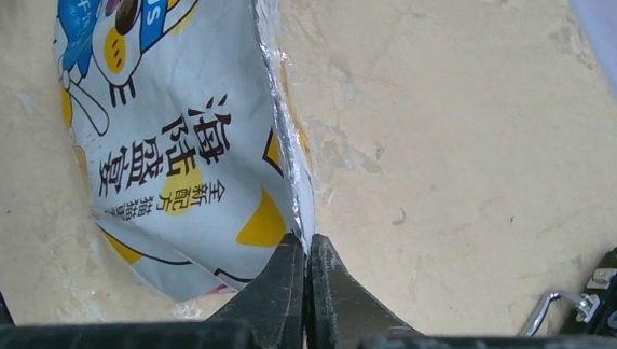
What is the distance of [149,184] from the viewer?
205 mm

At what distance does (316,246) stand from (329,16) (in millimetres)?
403

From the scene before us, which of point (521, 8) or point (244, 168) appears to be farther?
point (521, 8)

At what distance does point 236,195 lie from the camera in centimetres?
16.8

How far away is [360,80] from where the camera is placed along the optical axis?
1.588 ft

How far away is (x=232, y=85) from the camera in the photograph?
6.40 inches

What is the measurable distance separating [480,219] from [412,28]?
8.71 inches

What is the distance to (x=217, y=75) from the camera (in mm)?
167

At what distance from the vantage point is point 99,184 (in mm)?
236

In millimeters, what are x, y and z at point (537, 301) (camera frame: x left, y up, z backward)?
(-249, -138, -499)

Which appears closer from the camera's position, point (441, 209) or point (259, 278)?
point (259, 278)

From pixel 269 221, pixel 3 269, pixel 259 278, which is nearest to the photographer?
pixel 259 278

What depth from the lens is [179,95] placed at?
18.2 centimetres

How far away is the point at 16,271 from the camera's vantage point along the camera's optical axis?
352mm

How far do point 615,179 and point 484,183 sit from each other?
200mm

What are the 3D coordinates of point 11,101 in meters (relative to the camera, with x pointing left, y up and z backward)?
(0.238, 0.058, -0.375)

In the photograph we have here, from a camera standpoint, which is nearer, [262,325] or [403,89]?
[262,325]

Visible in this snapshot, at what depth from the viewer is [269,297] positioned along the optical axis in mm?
91

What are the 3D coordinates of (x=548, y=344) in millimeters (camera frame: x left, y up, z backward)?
(-17, -12, -32)

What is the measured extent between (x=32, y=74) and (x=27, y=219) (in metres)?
0.119

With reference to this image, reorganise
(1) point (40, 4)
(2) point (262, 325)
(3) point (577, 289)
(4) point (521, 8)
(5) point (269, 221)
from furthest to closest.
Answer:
(4) point (521, 8), (3) point (577, 289), (1) point (40, 4), (5) point (269, 221), (2) point (262, 325)

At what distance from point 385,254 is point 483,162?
0.161 m

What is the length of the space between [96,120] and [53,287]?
0.188 metres
